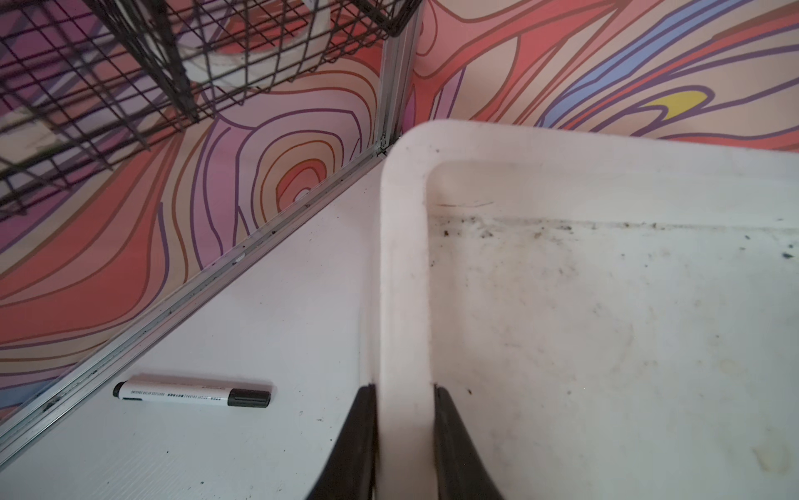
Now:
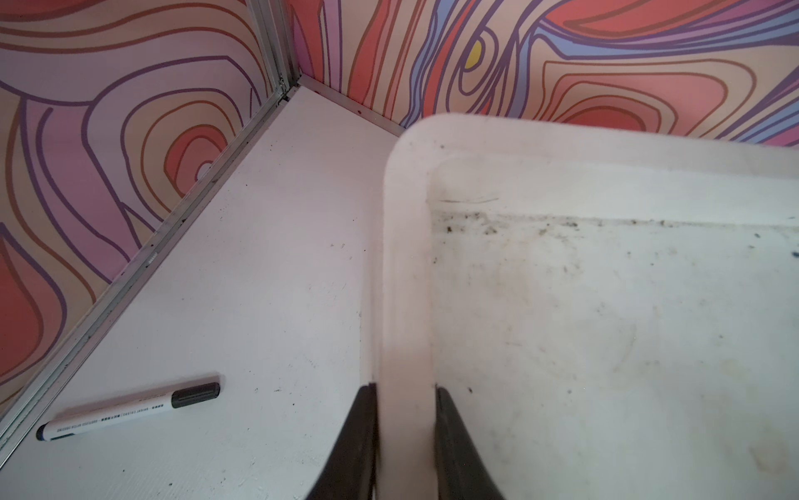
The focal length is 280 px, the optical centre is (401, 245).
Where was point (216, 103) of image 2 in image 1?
[331, 144]
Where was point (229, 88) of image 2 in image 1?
[344, 135]
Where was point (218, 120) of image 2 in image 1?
[327, 157]
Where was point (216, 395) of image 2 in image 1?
[266, 405]
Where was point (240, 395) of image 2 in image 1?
[286, 412]
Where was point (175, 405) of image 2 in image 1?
[230, 403]
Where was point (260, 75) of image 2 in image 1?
[368, 129]
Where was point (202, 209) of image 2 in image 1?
[296, 228]
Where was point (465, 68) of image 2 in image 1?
hidden
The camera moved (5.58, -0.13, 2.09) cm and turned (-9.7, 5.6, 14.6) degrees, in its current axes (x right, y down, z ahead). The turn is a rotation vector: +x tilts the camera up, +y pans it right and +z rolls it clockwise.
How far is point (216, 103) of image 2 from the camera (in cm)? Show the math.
Match in image 1: (331, 144)
Lens distortion: small, but non-square pixels can throw off triangulation
Depth by eye ~ 37.6 cm
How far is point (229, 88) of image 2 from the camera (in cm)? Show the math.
Match in image 1: (344, 135)
Lens distortion: small, but non-square pixels can throw off triangulation
Depth by eye ~ 38.6 cm
